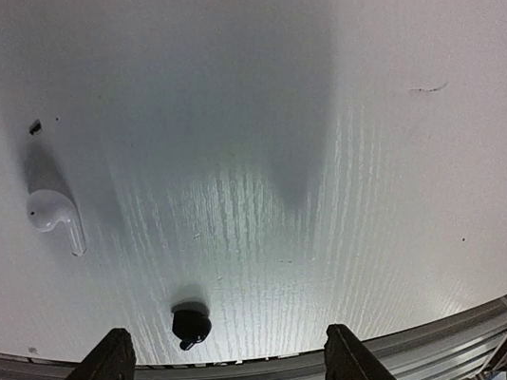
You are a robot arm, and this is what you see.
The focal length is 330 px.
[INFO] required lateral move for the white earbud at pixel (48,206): left
